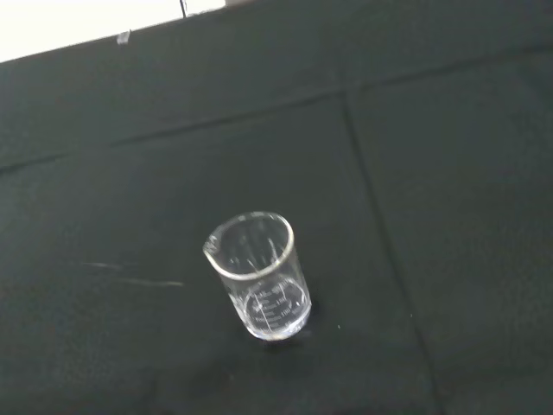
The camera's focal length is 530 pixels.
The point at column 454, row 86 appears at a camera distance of 63.0 cm.
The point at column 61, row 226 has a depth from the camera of 60.9 cm.
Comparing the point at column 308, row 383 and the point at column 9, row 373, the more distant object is the point at column 9, row 373.
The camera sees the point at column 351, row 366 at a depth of 41.7 cm.
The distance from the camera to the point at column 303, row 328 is 44.9 cm.
